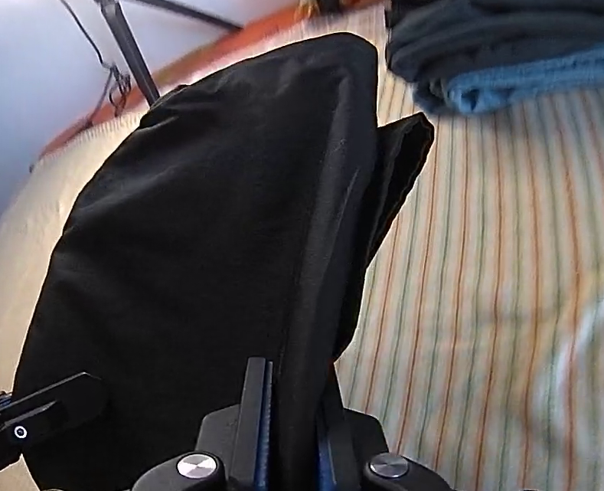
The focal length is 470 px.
**Question:** The spot at pixel (x=432, y=102) further away than the spot at pixel (x=135, y=148)? Answer yes or no.
**Answer:** yes

**Question:** Is the spot at pixel (x=509, y=365) more remote from the camera than the spot at pixel (x=377, y=152)? Answer yes or no.
**Answer:** yes

**Question:** So which is further, the spot at pixel (x=204, y=106) or the spot at pixel (x=302, y=426)?
**Answer:** the spot at pixel (x=204, y=106)

**Question:** Let me know the depth of the spot at pixel (x=420, y=102). I need it in mm.
**Answer:** 271 mm

